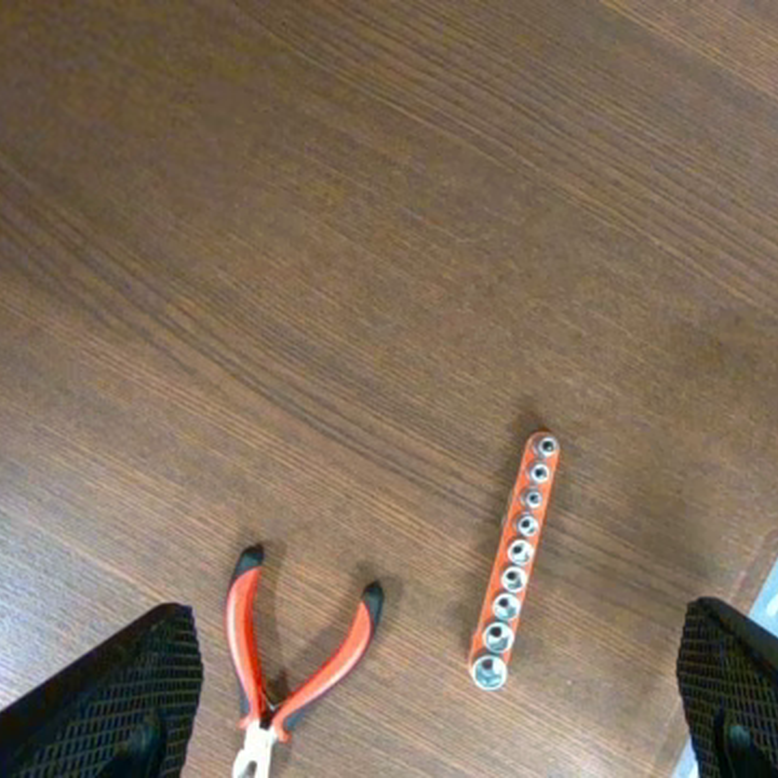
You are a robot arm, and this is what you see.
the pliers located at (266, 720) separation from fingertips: 27.1 centimeters
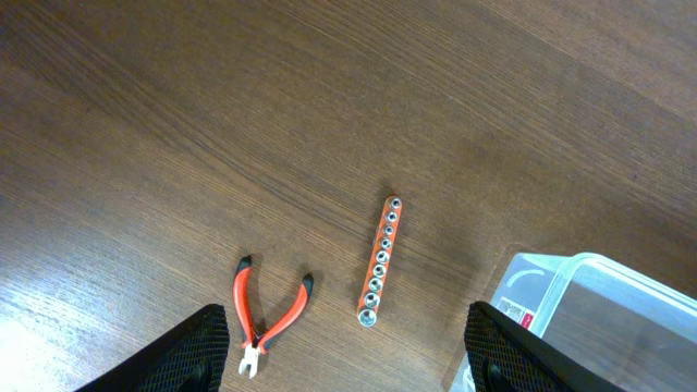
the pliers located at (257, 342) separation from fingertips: 26.5 centimeters
